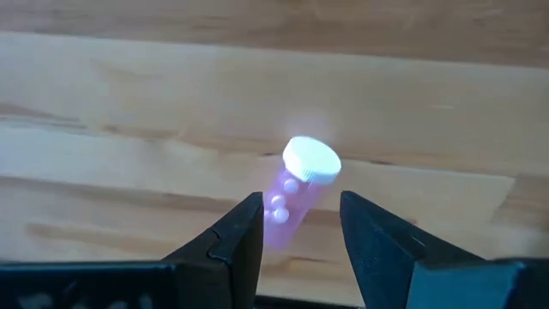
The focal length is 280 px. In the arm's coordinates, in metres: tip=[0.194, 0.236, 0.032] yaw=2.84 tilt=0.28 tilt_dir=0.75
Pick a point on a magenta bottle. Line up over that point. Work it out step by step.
Magenta bottle: pixel (295, 193)
Where the gripper would land: (312, 152)
Gap right in the image ≈ -0.007 m
Gap up in the image ≈ -0.025 m
Image right, in the arm's axes = (cos(yaw), sin(yaw)) = (cos(2.84), sin(2.84)) = (-0.955, 0.297)
Image up, in the arm's axes = (-sin(yaw), cos(yaw)) = (-0.297, -0.955)
Move = gap right * image right + gap up * image up = -0.007 * (-0.955, 0.297) + (-0.025) * (-0.297, -0.955) = (0.014, 0.022) m
Target = tip + move = (0.194, 0.236) + (0.014, 0.022) = (0.208, 0.258) m
Distance to move = sqrt(0.014^2 + 0.022^2) = 0.026 m
Lined up to begin with (within 0.02 m)? 0.026 >= 0.02, so no
